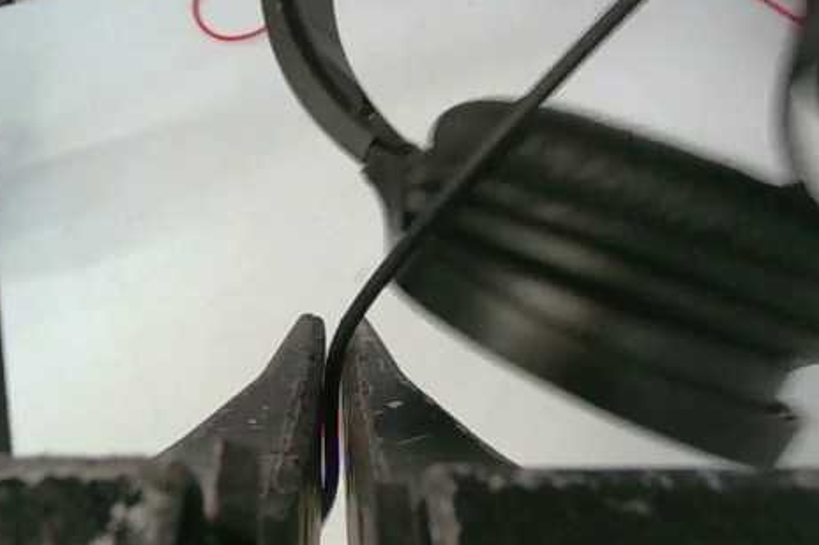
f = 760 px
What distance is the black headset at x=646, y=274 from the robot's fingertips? It measures 63mm.
